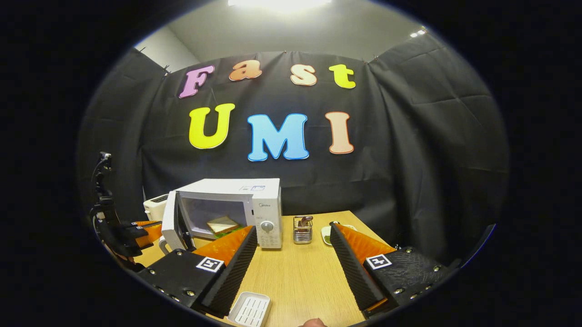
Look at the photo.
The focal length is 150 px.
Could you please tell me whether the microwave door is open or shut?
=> The microwave door is open.
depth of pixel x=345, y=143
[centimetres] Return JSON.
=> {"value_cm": 86.4}
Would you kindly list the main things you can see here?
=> Microwave, table, gripper fingers, colourful letters, black curtain, white tray
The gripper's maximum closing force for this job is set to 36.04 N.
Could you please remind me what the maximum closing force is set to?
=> 36.04 N
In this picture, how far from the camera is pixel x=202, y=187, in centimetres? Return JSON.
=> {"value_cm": 51.2}
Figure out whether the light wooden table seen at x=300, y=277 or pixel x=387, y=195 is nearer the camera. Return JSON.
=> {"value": "light wooden table seen at x=300, y=277"}
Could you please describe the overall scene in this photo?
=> A wide-angle camera looks between two gripper fingers toward a wooden table with a white appliance and a few small items on it. Behind the table hangs a dark cloth backdrop decorated with large colourful letters.
